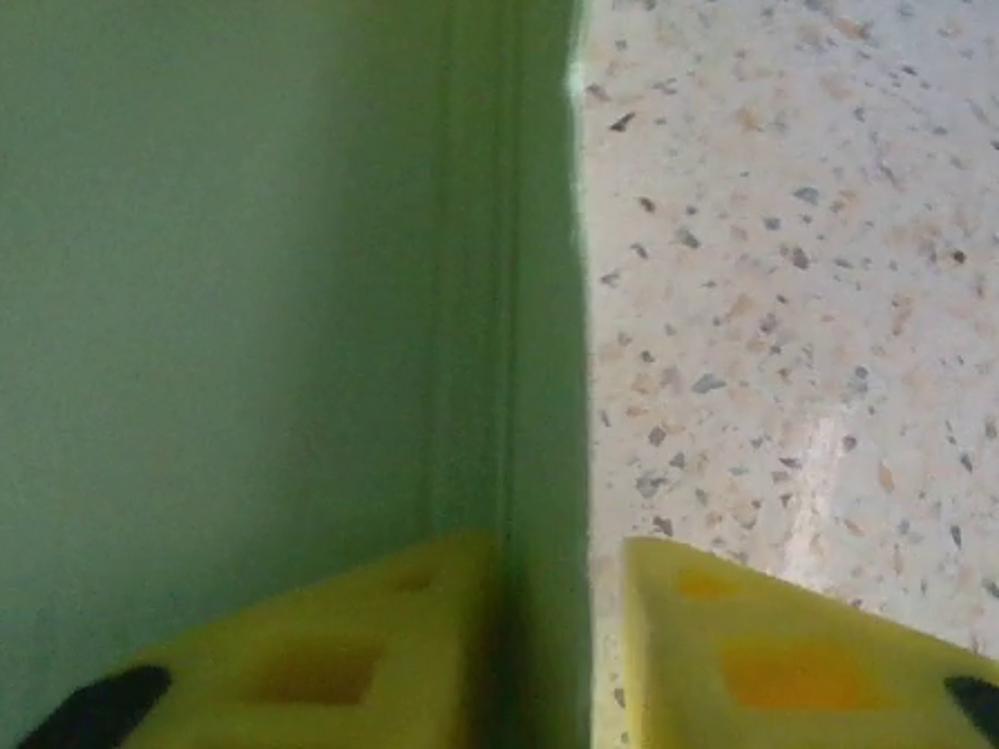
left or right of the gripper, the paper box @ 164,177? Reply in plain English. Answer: Easy: left.
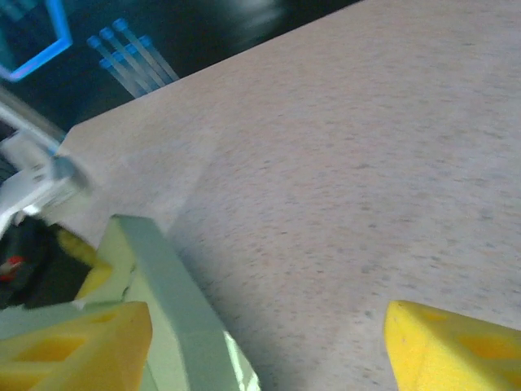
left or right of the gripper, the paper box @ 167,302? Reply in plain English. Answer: Easy: left.
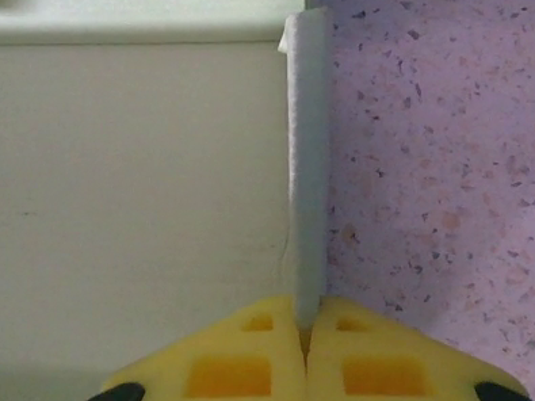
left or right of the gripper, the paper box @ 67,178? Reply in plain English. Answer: Easy: left.
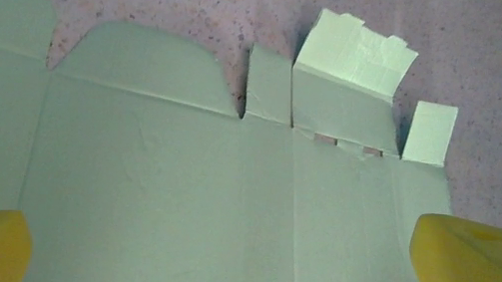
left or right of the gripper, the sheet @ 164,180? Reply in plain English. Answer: Easy: left.
